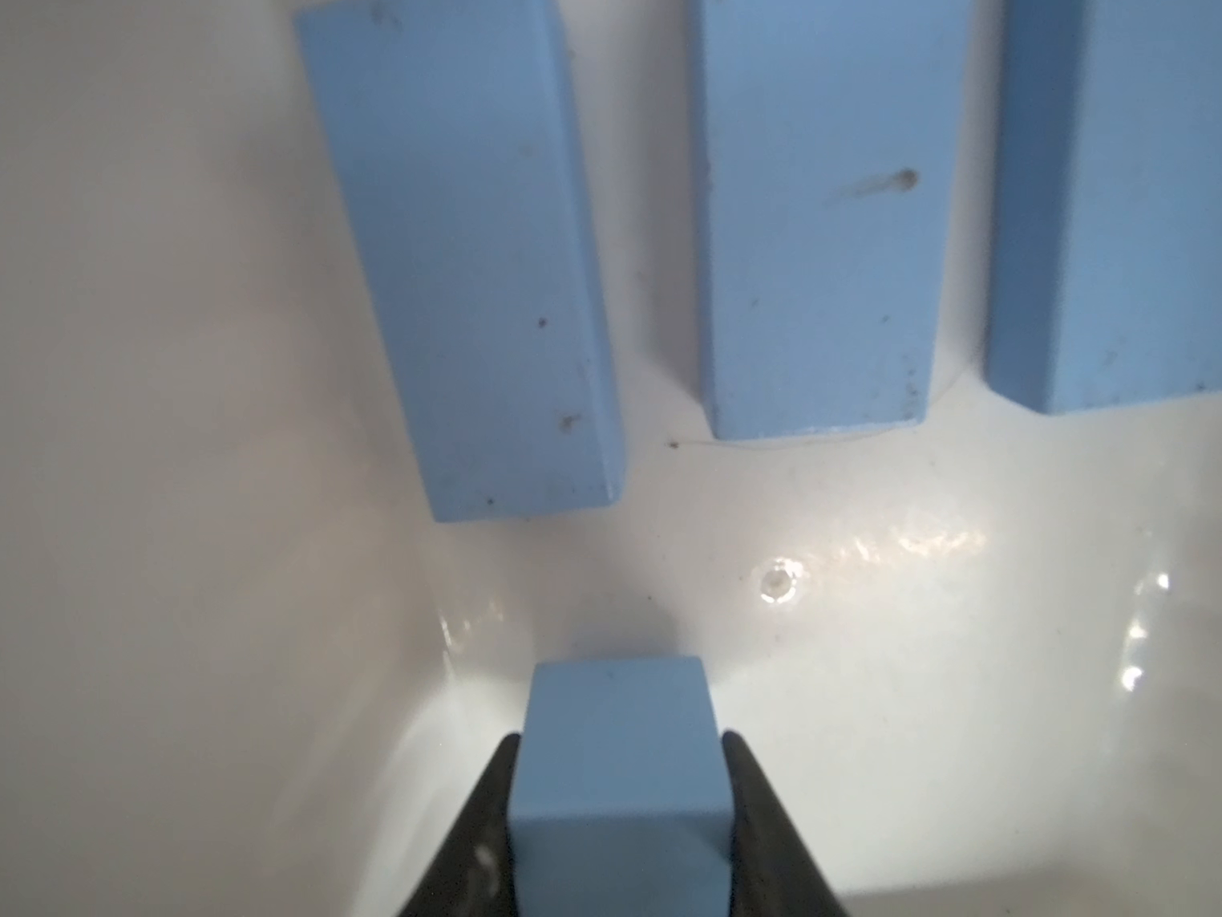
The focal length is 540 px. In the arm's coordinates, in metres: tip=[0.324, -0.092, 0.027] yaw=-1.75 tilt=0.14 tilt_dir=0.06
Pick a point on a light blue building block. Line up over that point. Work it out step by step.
Light blue building block: at (621, 785)
Going straight down, the gripper lands at: (627, 754)
Error right in the image: about -0.001 m
Error up in the image: about 0.011 m (as if seen from straight overhead; perspective puts the point's pixel below the landing spot)
Image right, in the arm's axes = (cos(yaw), sin(yaw)) = (cos(-1.75), sin(-1.75)) = (-0.178, -0.984)
Image up, in the arm's axes = (-sin(yaw), cos(yaw)) = (0.984, -0.178)
Move = error right * image right + error up * image up = -0.001 * (-0.178, -0.984) + 0.011 * (0.984, -0.178) = (0.011, -0.001) m
Target = tip + move = (0.324, -0.092) + (0.011, -0.001) = (0.335, -0.093) m
Distance to move = sqrt(0.011^2 + (-0.001)^2) = 0.011 m
Lined up before the move (within 0.02 m)? 0.011 < 0.02, so yes
